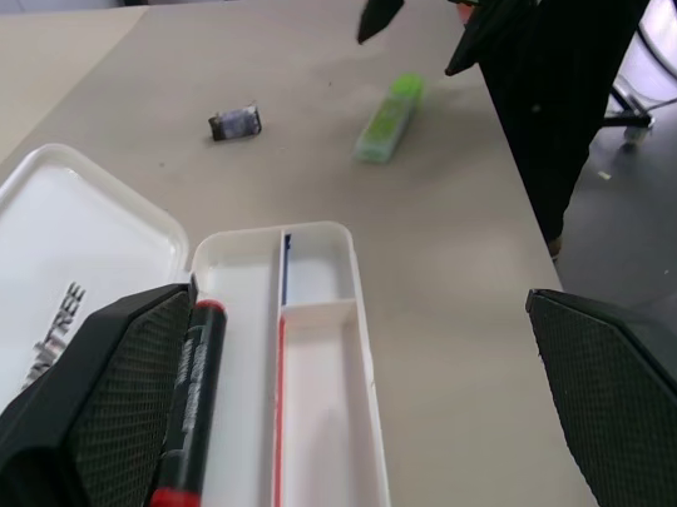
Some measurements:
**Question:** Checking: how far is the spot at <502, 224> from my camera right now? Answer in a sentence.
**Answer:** Looking through the camera, the spot at <502, 224> is about 11.5 in away.

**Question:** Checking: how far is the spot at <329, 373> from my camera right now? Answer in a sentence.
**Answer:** Looking through the camera, the spot at <329, 373> is about 8.7 in away.

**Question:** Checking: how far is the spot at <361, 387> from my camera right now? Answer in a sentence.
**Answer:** Looking through the camera, the spot at <361, 387> is about 8.4 in away.

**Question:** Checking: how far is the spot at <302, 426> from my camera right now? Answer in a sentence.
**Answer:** Looking through the camera, the spot at <302, 426> is about 8.0 in away.

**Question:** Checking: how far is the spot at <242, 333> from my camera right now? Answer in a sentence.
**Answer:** Looking through the camera, the spot at <242, 333> is about 9.6 in away.

